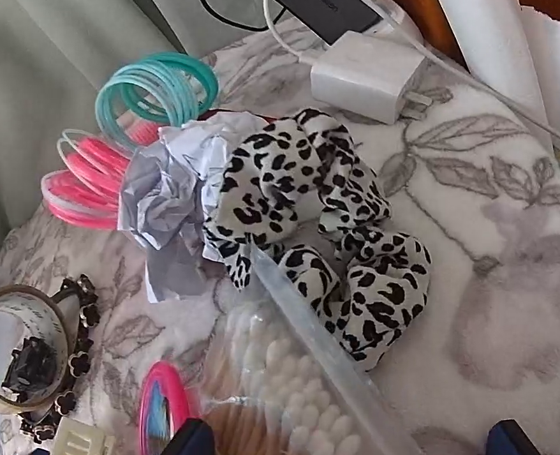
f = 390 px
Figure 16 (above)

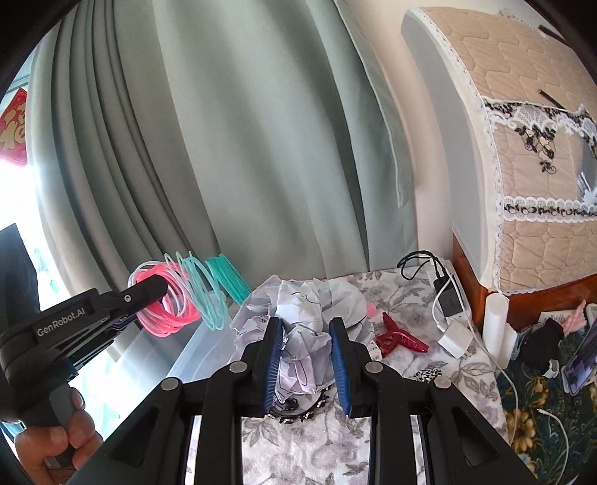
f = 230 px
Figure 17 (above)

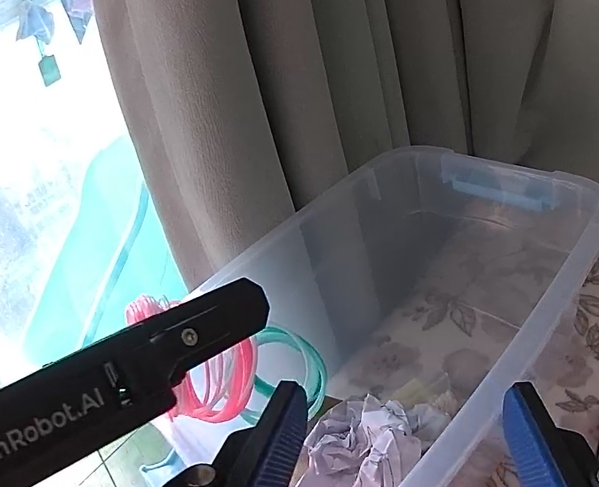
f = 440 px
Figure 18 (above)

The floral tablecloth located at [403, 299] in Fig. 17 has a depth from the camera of four hundred fifty-seven millimetres.
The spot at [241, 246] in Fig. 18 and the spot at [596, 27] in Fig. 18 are three hundred eighty millimetres apart.
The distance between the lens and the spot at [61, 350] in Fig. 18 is nine hundred ten millimetres.
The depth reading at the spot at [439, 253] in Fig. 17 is four hundred ninety-nine millimetres.
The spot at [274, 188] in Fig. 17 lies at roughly four hundred eighty-two millimetres from the camera.
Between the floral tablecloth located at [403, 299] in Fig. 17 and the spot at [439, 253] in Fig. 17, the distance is one hundred sixty-six millimetres.
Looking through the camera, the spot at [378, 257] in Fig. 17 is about five hundred thirty millimetres away.
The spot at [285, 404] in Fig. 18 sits one hundred eleven millimetres from the camera.
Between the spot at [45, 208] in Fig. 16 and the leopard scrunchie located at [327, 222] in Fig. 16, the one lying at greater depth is the spot at [45, 208] in Fig. 16.
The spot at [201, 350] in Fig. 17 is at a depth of three hundred thirty millimetres.
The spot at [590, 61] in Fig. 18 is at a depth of three hundred forty-eight millimetres.
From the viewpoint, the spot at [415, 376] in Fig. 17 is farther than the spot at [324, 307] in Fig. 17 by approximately one hundred sixty-five millimetres.
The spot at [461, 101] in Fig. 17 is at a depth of one hundred eighty-nine millimetres.
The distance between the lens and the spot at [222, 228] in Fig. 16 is one hundred thirty-eight millimetres.
